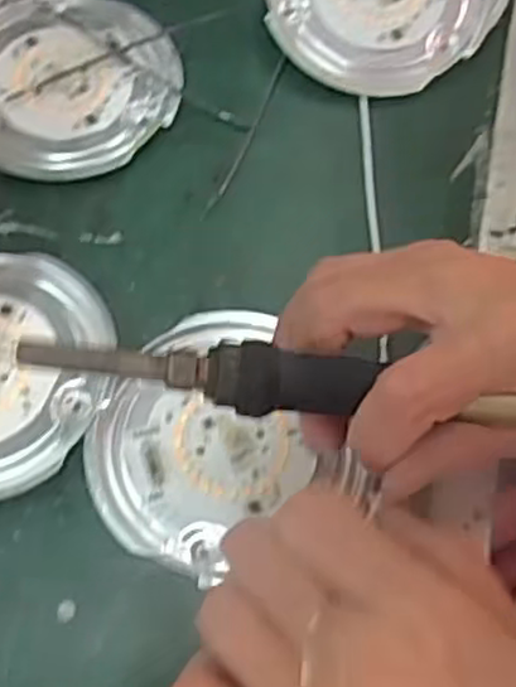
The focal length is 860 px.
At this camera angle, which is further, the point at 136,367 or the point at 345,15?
the point at 345,15

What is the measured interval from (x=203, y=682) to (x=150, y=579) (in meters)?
0.095

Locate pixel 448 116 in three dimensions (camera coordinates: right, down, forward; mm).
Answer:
(86, -104, 404)

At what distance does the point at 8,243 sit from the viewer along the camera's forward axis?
361mm

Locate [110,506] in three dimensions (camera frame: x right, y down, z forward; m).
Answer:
(-0.054, 0.060, 0.310)

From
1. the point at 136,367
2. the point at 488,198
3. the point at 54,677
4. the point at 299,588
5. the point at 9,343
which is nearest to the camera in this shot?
the point at 299,588

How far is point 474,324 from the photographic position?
24.7cm

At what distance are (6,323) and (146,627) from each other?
13.1 cm

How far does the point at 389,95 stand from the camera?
406 millimetres

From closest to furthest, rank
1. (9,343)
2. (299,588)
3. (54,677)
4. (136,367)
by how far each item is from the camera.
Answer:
1. (299,588)
2. (136,367)
3. (54,677)
4. (9,343)

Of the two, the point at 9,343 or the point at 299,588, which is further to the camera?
the point at 9,343

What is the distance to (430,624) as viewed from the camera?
0.675 ft

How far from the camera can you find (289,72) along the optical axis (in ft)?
1.326

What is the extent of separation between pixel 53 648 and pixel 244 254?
6.94 inches

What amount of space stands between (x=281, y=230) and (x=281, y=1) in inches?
4.42

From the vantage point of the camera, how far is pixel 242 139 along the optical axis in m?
0.393

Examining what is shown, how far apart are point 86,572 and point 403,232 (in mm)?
197

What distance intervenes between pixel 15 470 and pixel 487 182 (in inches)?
9.25

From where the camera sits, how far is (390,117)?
40.3 cm

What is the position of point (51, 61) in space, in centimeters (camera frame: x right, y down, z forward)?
(-9.6, -13.1, 39.7)

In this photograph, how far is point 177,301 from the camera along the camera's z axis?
35.5cm

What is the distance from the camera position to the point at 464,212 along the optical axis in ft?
1.264

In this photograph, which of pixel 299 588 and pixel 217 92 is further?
pixel 217 92
